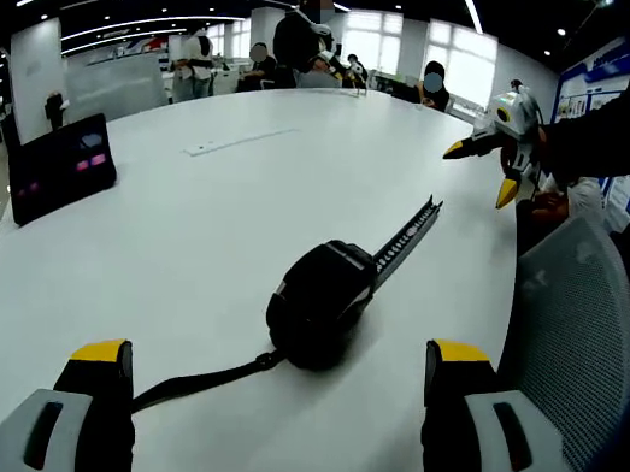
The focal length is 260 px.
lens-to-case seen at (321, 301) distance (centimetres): 15
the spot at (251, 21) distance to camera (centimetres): 452
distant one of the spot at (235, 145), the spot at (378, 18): spot at (378, 18)
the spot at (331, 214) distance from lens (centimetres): 35
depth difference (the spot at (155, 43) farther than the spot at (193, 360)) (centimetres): 398
